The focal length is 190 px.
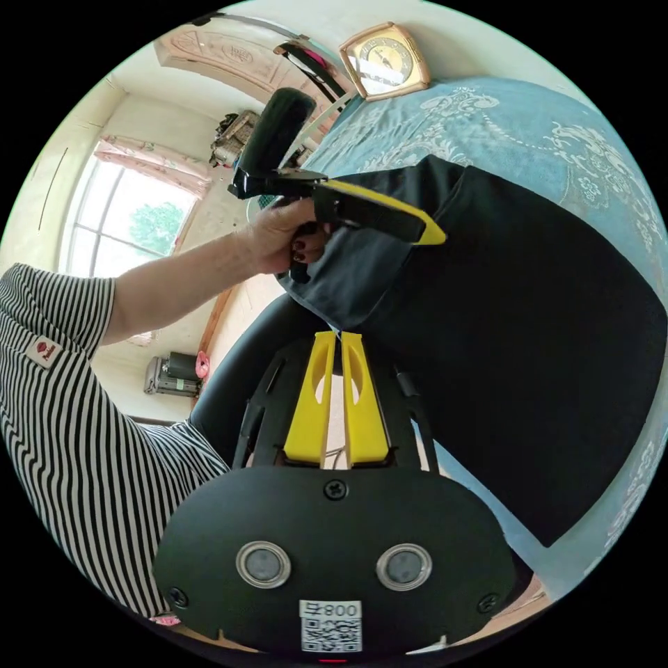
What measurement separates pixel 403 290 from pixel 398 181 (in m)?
0.232

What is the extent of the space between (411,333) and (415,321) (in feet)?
0.051

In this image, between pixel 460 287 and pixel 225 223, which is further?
pixel 225 223

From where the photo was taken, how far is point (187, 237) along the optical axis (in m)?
2.243

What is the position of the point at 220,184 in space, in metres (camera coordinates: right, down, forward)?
(-1.696, -2.233, 1.984)

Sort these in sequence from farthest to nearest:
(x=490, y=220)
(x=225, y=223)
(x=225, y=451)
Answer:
(x=225, y=223) > (x=225, y=451) > (x=490, y=220)

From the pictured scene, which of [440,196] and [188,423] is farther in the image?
[188,423]

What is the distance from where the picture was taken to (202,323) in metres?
3.245

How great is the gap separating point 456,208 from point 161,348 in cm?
468.6

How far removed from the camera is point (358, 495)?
0.140 ft

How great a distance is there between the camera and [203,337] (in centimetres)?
334.9

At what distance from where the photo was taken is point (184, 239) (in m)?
2.230

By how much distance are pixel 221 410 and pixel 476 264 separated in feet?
1.561

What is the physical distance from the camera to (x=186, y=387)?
3180 mm

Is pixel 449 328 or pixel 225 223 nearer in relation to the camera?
pixel 449 328

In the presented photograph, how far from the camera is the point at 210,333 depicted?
11.112ft

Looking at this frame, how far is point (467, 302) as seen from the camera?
0.601 ft

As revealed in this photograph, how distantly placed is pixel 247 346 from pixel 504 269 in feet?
1.452

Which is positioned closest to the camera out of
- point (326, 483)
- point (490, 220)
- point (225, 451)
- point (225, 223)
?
point (326, 483)

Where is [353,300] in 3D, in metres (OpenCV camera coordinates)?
(0.024, -0.057, 0.286)

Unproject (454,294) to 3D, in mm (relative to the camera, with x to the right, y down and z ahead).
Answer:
(132, -50, 194)

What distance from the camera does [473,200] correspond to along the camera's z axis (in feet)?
0.589

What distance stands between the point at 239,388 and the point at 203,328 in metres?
3.848
